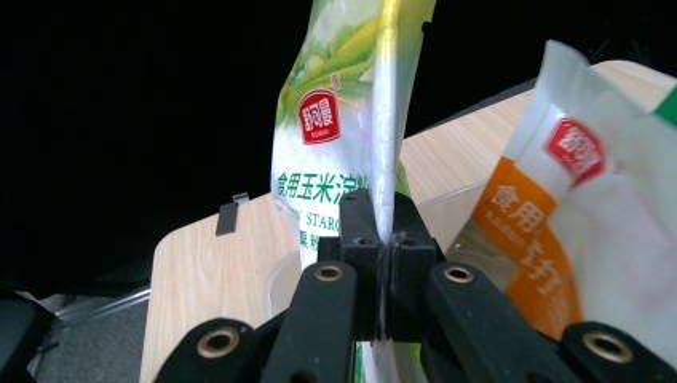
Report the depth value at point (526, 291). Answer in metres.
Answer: I'd say 0.15 m.
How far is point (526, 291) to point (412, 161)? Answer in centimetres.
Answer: It comes to 25 cm.
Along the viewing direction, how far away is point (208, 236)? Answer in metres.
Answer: 0.38 m from the camera.
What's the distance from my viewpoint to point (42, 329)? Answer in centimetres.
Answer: About 29 cm.
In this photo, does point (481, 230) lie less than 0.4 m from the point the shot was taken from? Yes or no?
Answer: Yes
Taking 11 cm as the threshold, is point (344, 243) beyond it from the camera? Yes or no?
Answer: No
